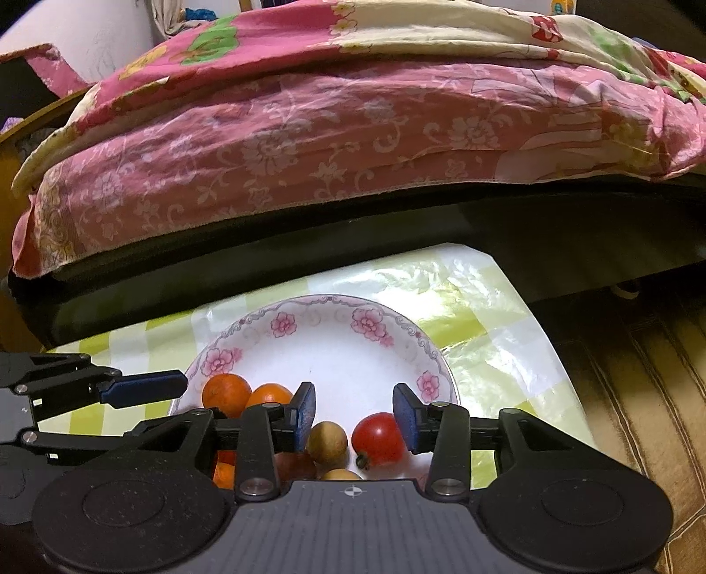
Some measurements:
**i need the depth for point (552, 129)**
8.5in

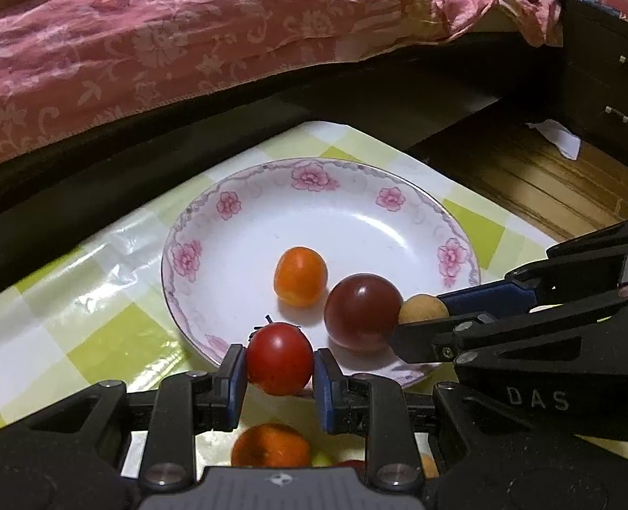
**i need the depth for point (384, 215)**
10.9in

